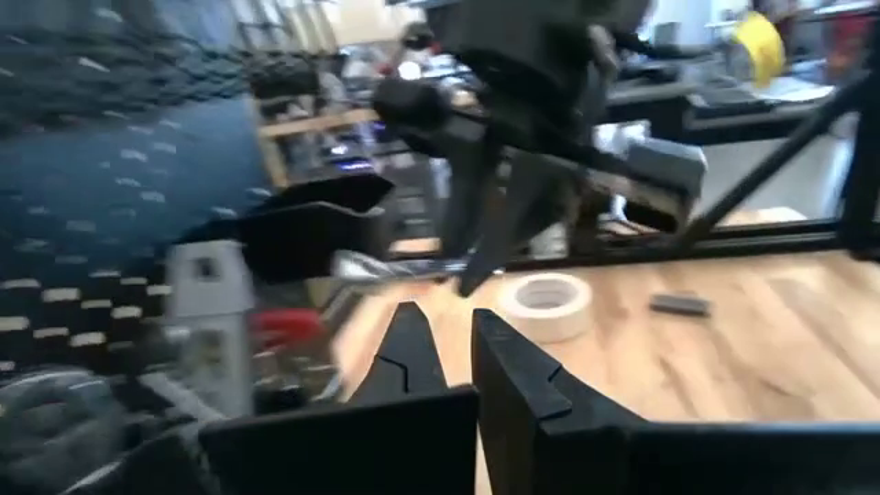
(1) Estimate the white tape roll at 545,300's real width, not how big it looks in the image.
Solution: 104 mm
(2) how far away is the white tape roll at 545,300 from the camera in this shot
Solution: 597 mm
